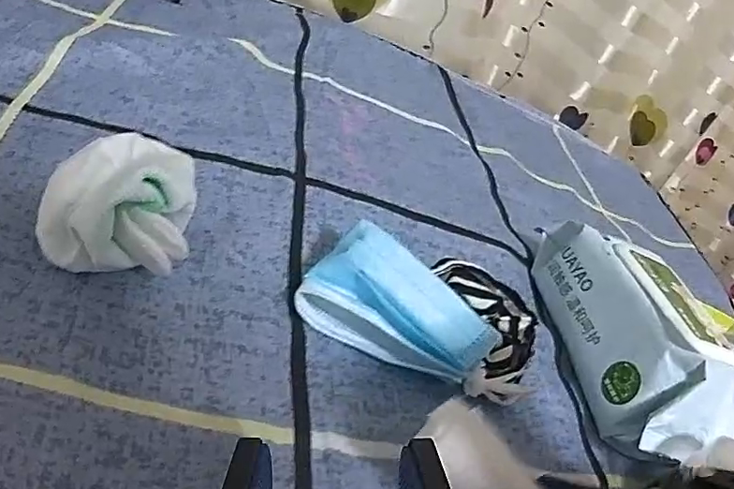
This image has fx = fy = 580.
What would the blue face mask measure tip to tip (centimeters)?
Approximately 8.6 cm.
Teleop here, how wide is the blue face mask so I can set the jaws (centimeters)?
Approximately 4.6 cm.
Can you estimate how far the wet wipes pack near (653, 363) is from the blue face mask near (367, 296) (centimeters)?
Approximately 16.1 cm.
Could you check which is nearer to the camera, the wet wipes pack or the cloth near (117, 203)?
The cloth.
